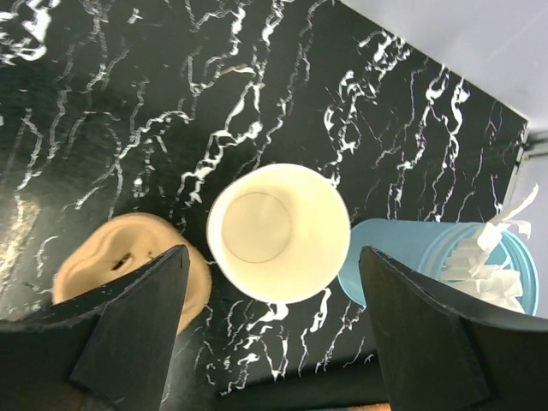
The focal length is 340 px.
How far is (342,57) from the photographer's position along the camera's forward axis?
391 mm

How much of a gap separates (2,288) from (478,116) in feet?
1.883

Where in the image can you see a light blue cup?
(428, 240)

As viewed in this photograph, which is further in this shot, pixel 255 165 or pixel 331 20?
pixel 331 20

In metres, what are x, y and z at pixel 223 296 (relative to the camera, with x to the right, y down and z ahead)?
(-0.057, 0.092, 0.354)

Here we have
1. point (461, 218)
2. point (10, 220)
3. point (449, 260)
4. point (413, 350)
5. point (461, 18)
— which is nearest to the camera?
point (413, 350)

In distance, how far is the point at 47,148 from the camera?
308 millimetres

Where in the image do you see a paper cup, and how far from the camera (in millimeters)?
(278, 231), 296 millimeters

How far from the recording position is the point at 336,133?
0.389 meters

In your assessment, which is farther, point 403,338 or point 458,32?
point 458,32

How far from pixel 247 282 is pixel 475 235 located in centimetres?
15.8

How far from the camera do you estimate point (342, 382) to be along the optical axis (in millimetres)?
373

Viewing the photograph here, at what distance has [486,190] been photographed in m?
0.452

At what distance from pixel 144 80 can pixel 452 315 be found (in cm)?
34.5

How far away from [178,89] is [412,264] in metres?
0.277

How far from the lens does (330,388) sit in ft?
1.205

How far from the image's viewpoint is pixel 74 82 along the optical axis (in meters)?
0.314

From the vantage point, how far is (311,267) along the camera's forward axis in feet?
0.734

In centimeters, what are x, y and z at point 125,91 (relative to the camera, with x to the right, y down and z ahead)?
(-14.9, -11.6, 32.7)
